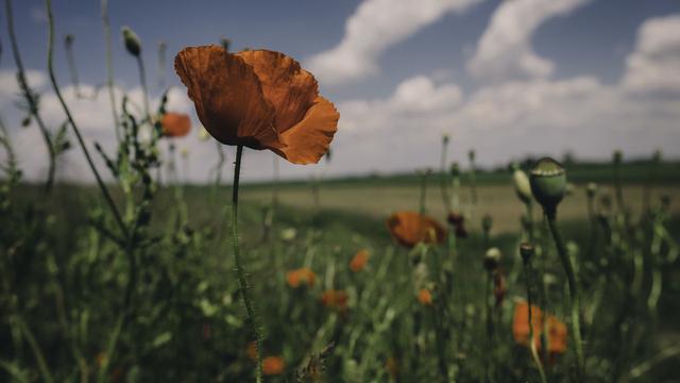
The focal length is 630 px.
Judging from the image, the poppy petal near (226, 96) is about 5.1 cm long.
